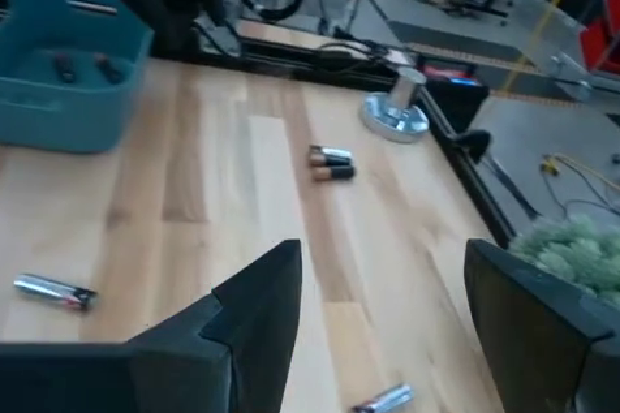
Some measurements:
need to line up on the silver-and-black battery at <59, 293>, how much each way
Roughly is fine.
21 cm to the left; 11 cm down
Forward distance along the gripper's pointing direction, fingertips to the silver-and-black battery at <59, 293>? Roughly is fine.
14 cm
